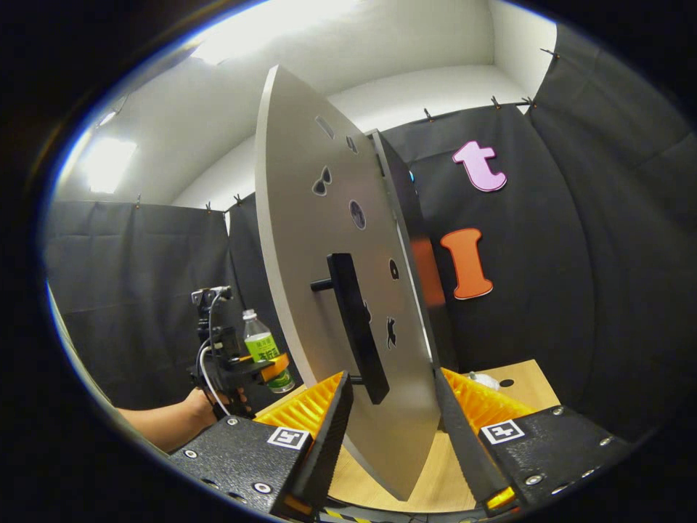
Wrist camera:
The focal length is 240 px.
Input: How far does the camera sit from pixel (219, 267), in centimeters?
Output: 102.9
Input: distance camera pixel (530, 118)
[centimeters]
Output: 53.6
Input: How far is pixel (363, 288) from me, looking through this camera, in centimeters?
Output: 24.6
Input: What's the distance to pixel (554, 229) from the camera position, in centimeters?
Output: 51.4
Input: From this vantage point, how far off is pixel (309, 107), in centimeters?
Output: 24.1
